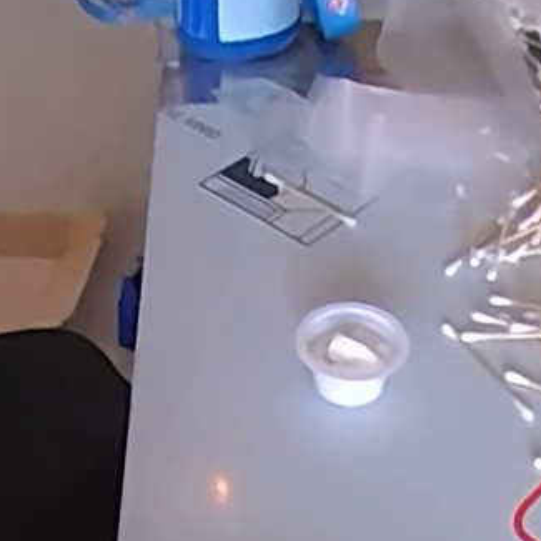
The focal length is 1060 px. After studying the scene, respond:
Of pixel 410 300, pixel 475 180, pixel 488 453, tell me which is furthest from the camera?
pixel 475 180

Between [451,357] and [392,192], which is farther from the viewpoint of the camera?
[392,192]

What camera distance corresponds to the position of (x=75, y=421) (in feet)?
1.999

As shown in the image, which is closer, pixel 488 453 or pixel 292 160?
pixel 488 453

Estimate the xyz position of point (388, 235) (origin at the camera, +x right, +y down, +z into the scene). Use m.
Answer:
(0.069, -0.021, 0.631)

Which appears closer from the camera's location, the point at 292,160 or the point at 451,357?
the point at 451,357

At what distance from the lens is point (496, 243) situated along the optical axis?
619 mm

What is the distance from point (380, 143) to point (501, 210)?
0.326ft

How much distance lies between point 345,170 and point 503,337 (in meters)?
0.162

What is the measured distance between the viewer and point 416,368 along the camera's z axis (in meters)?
0.551

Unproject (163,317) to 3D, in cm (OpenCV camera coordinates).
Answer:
(-6.0, 2.6, 59.7)

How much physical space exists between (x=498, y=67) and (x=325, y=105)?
0.120 m

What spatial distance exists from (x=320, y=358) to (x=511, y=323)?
111 mm

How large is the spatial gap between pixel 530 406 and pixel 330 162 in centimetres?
22.1

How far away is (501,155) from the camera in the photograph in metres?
0.658

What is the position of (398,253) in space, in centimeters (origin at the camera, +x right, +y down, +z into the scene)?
(7.4, -1.0, 62.0)

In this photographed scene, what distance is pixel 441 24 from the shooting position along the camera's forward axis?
769 mm

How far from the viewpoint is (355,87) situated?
28.40 inches

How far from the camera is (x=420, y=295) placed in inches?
23.44

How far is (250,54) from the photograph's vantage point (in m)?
0.786

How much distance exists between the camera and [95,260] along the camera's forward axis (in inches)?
50.30

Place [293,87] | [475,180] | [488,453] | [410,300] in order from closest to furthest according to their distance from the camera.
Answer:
[488,453] → [410,300] → [475,180] → [293,87]

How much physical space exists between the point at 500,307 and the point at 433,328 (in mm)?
38
